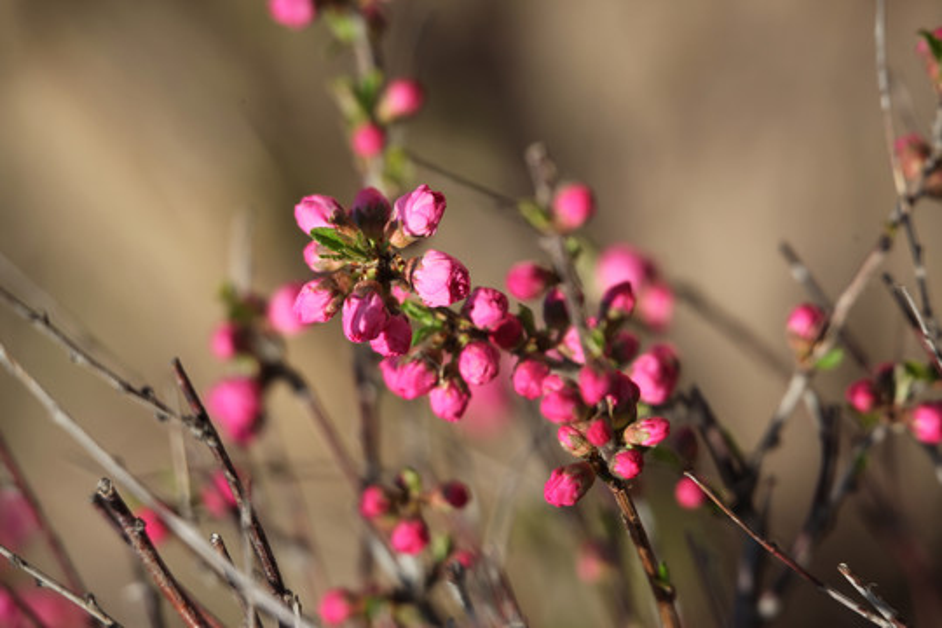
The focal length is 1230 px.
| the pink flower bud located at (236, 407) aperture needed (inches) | 0.4 |
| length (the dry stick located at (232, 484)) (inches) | 1.6 |
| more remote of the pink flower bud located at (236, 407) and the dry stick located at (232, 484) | pink flower bud |
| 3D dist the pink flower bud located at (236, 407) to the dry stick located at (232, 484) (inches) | 2.8 |
